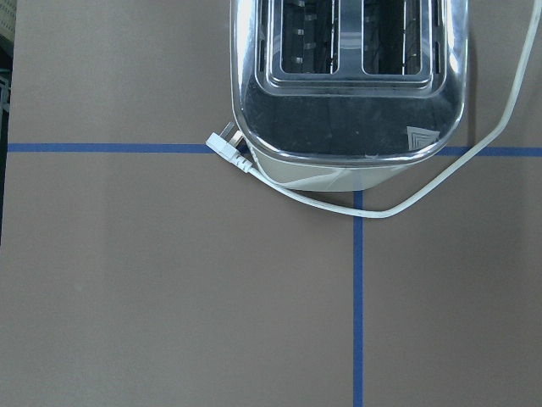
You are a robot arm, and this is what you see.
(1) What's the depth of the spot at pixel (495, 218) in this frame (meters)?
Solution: 0.421 meters
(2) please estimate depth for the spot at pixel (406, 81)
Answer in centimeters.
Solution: 25.1 centimeters
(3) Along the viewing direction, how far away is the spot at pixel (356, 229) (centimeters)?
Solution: 42.7 centimeters
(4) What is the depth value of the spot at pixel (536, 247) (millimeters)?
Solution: 417 millimeters
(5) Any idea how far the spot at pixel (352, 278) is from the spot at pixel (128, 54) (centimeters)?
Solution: 35.8 centimeters
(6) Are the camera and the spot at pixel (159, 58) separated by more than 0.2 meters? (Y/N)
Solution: Y
